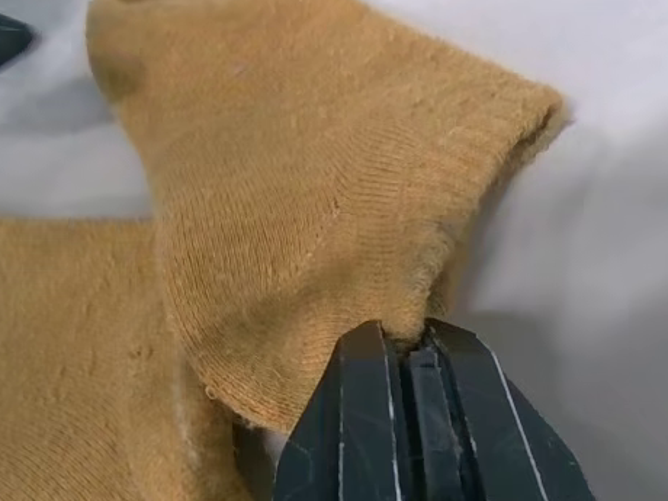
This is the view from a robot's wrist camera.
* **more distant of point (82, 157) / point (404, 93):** point (82, 157)
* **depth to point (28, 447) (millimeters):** 116
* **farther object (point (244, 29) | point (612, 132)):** point (244, 29)
